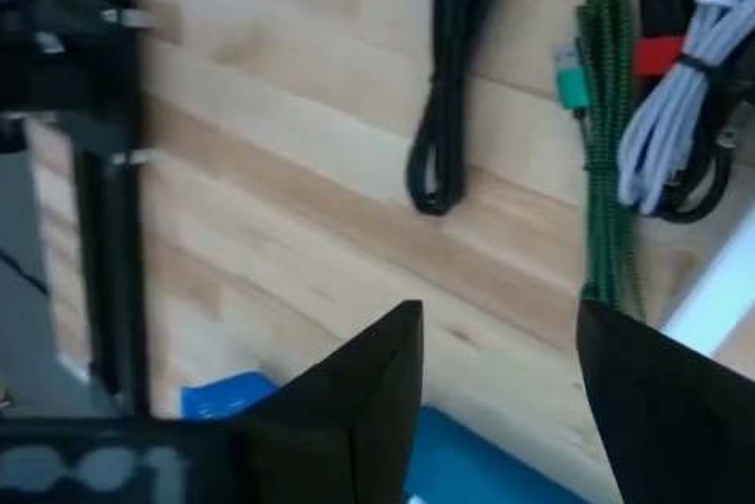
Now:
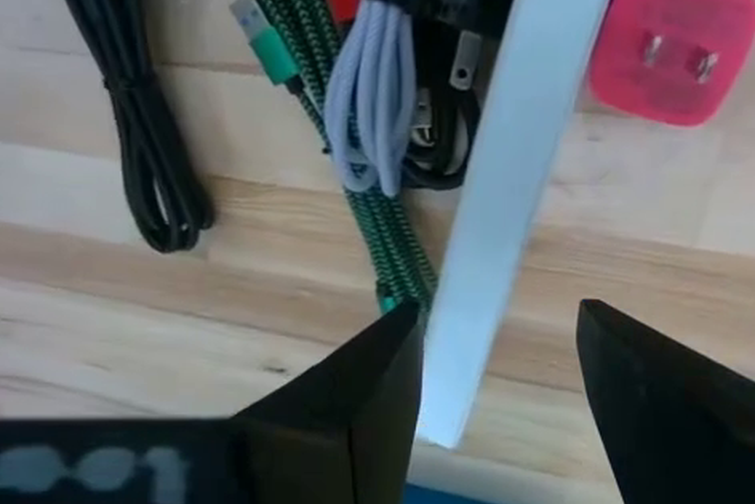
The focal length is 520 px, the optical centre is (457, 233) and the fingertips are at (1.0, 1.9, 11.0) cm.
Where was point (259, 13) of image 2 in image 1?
[574, 55]
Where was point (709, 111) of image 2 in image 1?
out of view
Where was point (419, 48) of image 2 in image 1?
[704, 109]
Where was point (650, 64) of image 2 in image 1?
out of view
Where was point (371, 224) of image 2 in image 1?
[603, 236]
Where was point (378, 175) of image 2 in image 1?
[643, 199]
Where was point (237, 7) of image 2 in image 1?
[555, 47]
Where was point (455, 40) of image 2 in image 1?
[732, 108]
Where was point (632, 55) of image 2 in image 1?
out of view
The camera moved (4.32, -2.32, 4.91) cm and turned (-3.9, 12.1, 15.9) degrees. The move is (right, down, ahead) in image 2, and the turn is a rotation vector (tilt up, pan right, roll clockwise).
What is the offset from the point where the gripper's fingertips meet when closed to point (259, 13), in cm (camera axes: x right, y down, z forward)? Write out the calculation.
Match in image 1: (574, 55)
Lens distortion: small
With the camera's turn undone = (574, 55) rotated by (3.9, -12.1, -15.9) degrees = (407, 7)
Parallax in x = 407 - 259 = 148 px
Pixels from centre = 407 - 457 = -50 px
Depth = (focal length * move right - pixels from centre * move ahead) / parallax = (520 * 4.32 - (-50) * 4.91) / 148 = (2246.4 - (-245.5)) / 148 = 2491.9 / 148 = 16.8 cm
Right of the camera = (x - centre x) * depth / focal length = (259 - 457) * 16.8 / 520 = -6.4 cm
Down from the camera = (y - centre y) * depth / focal length = (13 - 233) * 16.8 / 520 = -7.1 cm
Offset = (right, down, depth) - fingertips = (-6.4, -7.1, 16.8) - (1.0, 1.9, 11.0) = (-7.4, -9.0, 5.8) cm
Between the fingers? no
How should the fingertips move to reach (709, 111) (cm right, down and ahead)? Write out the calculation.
Match in image 1: out of view, so can't triangulate
Estimated depth: about 13.0 cm
Right of the camera = (x - centre x) * depth / focal length = (709 - 457) * 13.0 / 520 = 6.3 cm
Down from the camera = (y - centre y) * depth / focal length = (111 - 233) * 13.0 / 520 = -3.0 cm
Offset = (right, down, depth) - fingertips = (6.3, -3.0, 13.0) - (1.0, 1.9, 11.0) = (5.3, -4.9, 2.0) cm
Between the fingers? no
